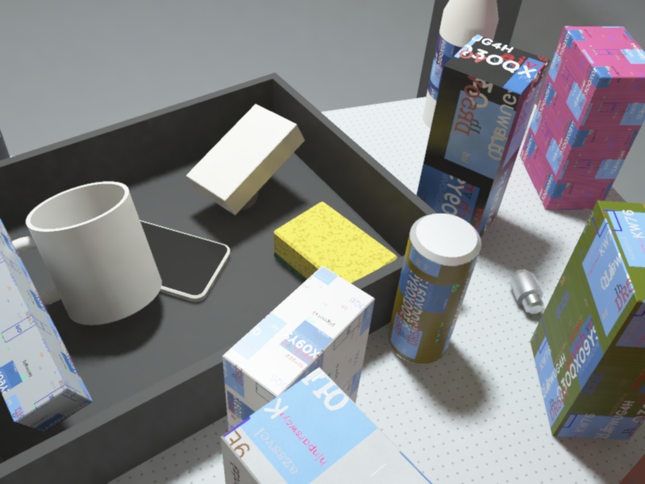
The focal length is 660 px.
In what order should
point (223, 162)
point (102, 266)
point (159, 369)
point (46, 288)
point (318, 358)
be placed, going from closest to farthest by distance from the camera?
point (318, 358) → point (102, 266) → point (159, 369) → point (46, 288) → point (223, 162)

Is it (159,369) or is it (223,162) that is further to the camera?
(223,162)

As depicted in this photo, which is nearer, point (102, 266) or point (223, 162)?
point (102, 266)

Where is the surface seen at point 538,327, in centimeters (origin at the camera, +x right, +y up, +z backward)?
(18.6, -7.4, -57.4)

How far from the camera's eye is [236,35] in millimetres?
2614

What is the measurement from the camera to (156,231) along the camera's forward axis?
645 millimetres

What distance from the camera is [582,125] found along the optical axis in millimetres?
637

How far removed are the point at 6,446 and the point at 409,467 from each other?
0.349 meters

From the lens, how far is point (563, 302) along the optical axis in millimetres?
522

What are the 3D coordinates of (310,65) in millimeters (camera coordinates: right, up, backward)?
(-47, 660, -2489)

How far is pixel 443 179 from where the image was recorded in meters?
0.631

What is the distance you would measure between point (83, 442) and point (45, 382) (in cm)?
4.7

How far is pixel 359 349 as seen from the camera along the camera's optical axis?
1.370ft

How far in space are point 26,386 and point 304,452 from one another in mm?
228

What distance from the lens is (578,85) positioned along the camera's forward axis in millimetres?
638

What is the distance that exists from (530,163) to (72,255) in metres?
0.501

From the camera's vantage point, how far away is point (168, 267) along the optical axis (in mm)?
614

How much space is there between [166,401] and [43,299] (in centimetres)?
15.6

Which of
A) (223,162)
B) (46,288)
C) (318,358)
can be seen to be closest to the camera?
(318,358)

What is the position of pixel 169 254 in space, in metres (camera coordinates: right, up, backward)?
(-0.144, -0.012, -0.625)

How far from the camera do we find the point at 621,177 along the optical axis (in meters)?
2.134

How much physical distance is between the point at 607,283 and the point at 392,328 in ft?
0.596

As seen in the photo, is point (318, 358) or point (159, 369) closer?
point (318, 358)
